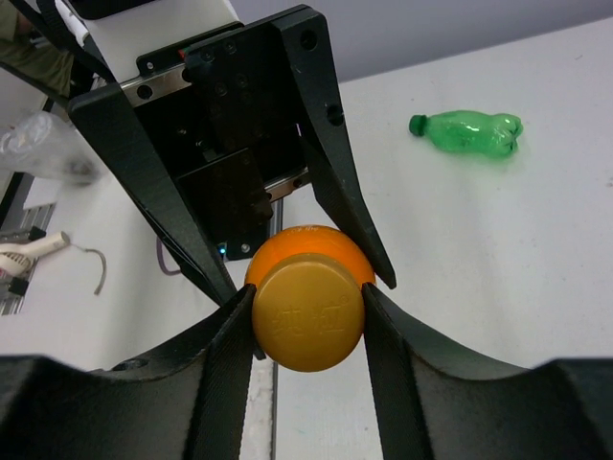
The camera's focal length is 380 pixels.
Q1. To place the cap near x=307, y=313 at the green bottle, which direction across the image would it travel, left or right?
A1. Right.

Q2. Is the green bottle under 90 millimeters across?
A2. Yes.

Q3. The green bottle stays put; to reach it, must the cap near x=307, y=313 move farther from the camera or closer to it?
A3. Farther.

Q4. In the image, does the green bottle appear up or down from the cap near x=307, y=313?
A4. Up.

